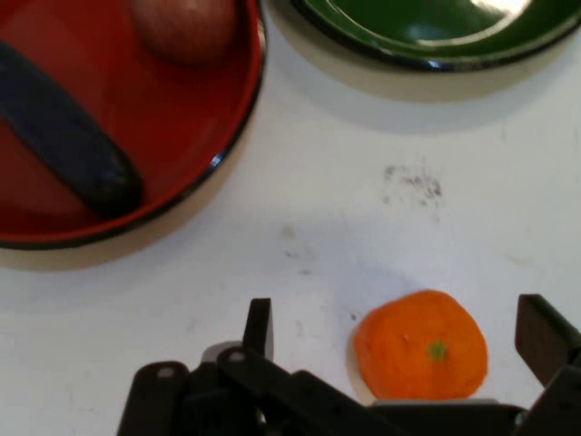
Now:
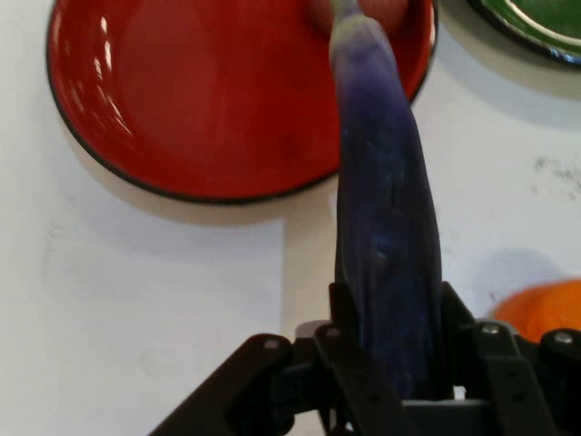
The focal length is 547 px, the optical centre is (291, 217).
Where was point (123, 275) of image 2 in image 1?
out of view
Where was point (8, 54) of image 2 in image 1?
out of view
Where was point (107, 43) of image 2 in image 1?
out of view
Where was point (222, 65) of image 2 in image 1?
hidden
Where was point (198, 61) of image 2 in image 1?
hidden
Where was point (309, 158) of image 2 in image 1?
[148, 191]
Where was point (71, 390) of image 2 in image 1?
out of view
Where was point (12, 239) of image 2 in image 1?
out of view
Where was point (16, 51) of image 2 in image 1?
out of view
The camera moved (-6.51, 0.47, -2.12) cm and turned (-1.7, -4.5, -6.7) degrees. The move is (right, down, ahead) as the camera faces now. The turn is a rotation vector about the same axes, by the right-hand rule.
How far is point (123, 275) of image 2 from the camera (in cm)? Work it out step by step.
Match in image 1: out of view, so can't triangulate
Depth: about 33.8 cm
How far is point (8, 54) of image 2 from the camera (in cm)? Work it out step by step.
Match in image 1: out of view, so can't triangulate
Depth: about 39.1 cm
